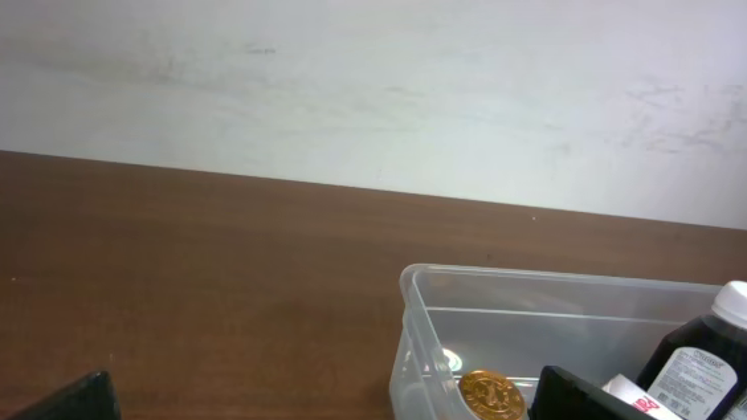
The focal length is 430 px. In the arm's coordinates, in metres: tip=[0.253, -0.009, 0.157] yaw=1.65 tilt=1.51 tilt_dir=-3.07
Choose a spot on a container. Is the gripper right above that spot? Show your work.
Container: at (509, 322)
Where the gripper would land: below the picture
Error right in the picture ≈ 0.144 m
Error up in the picture ≈ 0.167 m
Picture right, in the arm's axes = (cos(yaw), sin(yaw)) = (cos(1.65), sin(1.65)) = (-0.079, 0.997)
Picture up, in the arm's axes = (-sin(yaw), cos(yaw)) = (-0.997, -0.079)
Move = error right × picture right + error up × picture up = 0.144 × (-0.079, 0.997) + 0.167 × (-0.997, -0.079) = (-0.178, 0.130) m
Target = tip + move = (0.253, -0.009) + (-0.178, 0.130) = (0.075, 0.121) m
Distance to move = √((-0.178)² + 0.130²) = 0.220 m
Lined up (within 0.02 m)? 0.220 ≥ 0.02, so no
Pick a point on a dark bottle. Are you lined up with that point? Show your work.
Dark bottle: at (694, 375)
Where the gripper would land: below the picture
Error right in the picture ≈ 0.277 m
Error up in the picture ≈ 0.147 m
Picture right, in the arm's axes = (cos(yaw), sin(yaw)) = (cos(1.65), sin(1.65)) = (-0.079, 0.997)
Picture up, in the arm's axes = (-sin(yaw), cos(yaw)) = (-0.997, -0.079)
Move = error right × picture right + error up × picture up = 0.277 × (-0.079, 0.997) + 0.147 × (-0.997, -0.079) = (-0.168, 0.265) m
Target = tip + move = (0.253, -0.009) + (-0.168, 0.265) = (0.085, 0.256) m
Distance to move = √((-0.168)² + 0.265²) = 0.314 m
Lined up (within 0.02 m)? 0.314 ≥ 0.02, so no
